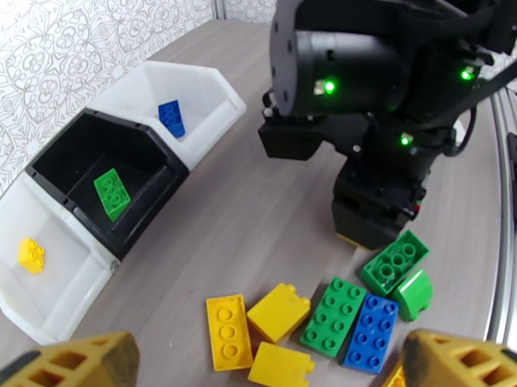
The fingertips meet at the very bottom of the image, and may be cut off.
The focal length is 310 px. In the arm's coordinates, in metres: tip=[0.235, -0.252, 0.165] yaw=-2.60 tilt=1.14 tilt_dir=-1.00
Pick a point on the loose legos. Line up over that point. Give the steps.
Loose legos: at (332, 316)
Going straight down, the gripper lands at: (278, 383)
Offset right in the picture ≈ 0.045 m
Offset up in the picture ≈ 0.055 m
Picture right, in the arm's axes = (cos(yaw), sin(yaw)) = (cos(-2.60), sin(-2.60)) = (-0.857, -0.516)
Picture up, in the arm's axes = (-sin(yaw), cos(yaw)) = (0.516, -0.857)
Move = offset right × picture right + offset up × picture up = 0.045 × (-0.857, -0.516) + 0.055 × (0.516, -0.857) = (-0.010, -0.070) m
Goal = tip + move = (0.235, -0.252) + (-0.010, -0.070) = (0.225, -0.322) m
Length of the move = √((-0.010)² + (-0.070)²) = 0.071 m
Lined up already (within 0.02 m)? 0.071 ≥ 0.02, so no
